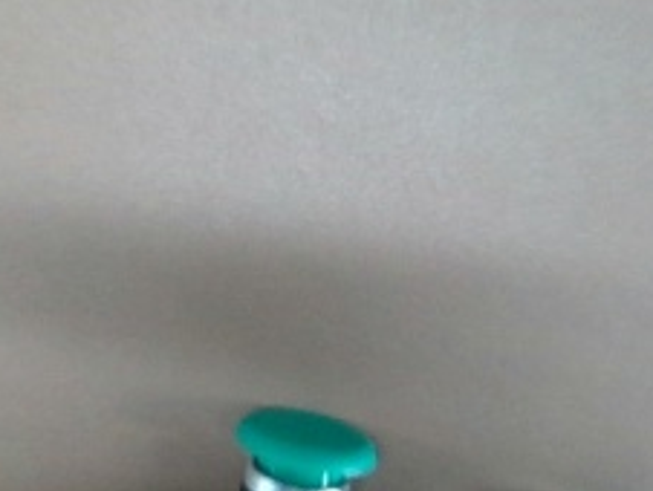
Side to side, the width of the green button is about 3.5 centimeters.
